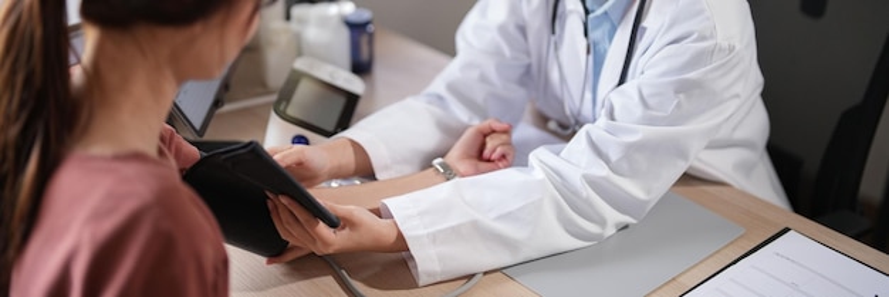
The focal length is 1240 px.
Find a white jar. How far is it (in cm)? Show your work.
Location: (279, 53)
Endpoints: (274, 88), (281, 20)
Span in the image = sqrt((281 - 274)^2 + (88 - 20)^2) = 68 px
Actual span ≈ 10.5 cm
Depth = focal length * actual span / span in the image = 1240 * 10.5 / 68 = 191.5 cm
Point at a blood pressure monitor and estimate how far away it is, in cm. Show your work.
Location: (313, 103)
Endpoints: (263, 144), (351, 73)
Span in the image = sqrt((351 - 263)^2 + (144 - 73)^2) = 113 px
Actual span ≈ 16.0 cm
Depth = focal length * actual span / span in the image = 1240 * 16.0 / 113 = 175.6 cm
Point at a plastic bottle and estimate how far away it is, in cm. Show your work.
Location: (361, 39)
Endpoints: (360, 9), (362, 73)
Span in the image = sqrt((362 - 360)^2 + (73 - 9)^2) = 64 px
Actual span ≈ 10.1 cm
Depth = focal length * actual span / span in the image = 1240 * 10.1 / 64 = 195.7 cm
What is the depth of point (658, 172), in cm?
149.4
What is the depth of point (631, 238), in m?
1.517
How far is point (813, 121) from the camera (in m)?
1.779
